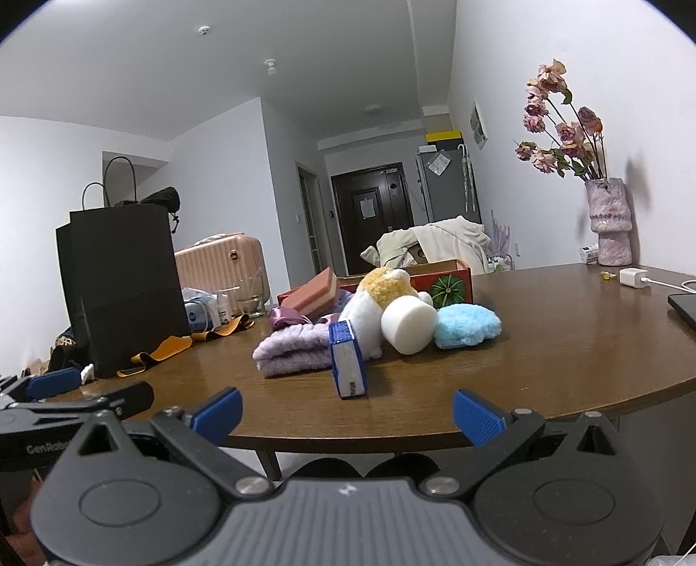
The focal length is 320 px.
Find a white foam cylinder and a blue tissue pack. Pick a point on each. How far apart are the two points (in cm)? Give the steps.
White foam cylinder: pixel (409, 325), depth ≈ 33.4 cm
Blue tissue pack: pixel (348, 359), depth ≈ 27.2 cm
Gap across the image ≈ 6.9 cm
Depth gap = 33.4 − 27.2 = 6.2 cm
Total distance = √(gap across the image² + depth gap²) = √(6.9² + 6.2²) = 9.3 cm
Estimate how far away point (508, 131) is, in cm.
149.4
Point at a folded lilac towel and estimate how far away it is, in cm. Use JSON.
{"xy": [294, 348], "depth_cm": 36.2}
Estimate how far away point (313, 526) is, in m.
0.046
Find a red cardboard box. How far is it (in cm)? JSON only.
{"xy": [453, 281], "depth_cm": 47.3}
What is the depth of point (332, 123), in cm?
393.6
